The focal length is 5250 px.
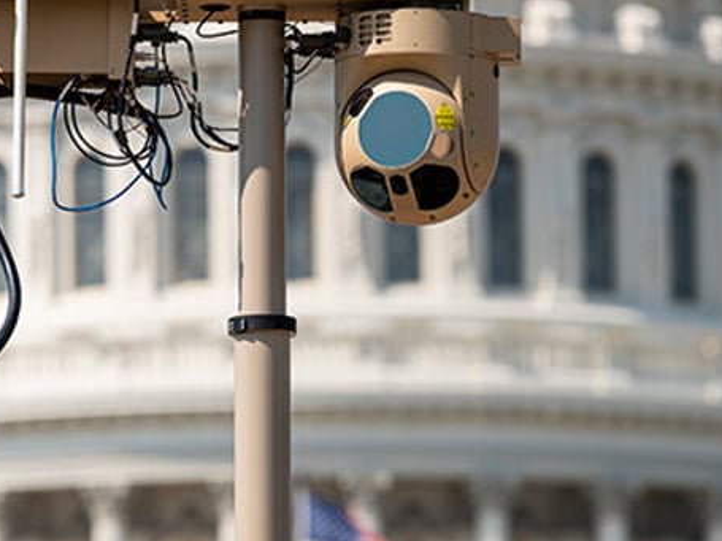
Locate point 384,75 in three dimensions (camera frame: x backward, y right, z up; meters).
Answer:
(-20.54, 0.09, 0.76)

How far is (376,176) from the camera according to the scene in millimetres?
20499

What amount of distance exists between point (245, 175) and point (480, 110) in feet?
3.18

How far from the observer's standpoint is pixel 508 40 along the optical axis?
68.6 ft

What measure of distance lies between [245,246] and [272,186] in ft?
0.89

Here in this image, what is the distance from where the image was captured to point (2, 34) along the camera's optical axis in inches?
821

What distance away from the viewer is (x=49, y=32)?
821 inches

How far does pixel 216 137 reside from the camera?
21.5 metres

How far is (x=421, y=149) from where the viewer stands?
66.8ft

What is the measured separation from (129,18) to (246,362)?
145 cm

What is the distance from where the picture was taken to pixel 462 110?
67.2ft

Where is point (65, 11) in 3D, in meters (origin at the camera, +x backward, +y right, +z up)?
(-20.91, -1.18, 1.03)

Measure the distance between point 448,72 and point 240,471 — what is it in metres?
1.77

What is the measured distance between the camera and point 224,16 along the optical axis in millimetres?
20967

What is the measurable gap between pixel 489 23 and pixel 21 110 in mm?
1892

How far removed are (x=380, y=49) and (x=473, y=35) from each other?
526 millimetres

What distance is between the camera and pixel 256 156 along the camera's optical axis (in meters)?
20.9

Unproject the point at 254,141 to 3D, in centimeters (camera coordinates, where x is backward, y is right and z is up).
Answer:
(-2084, -42, 51)
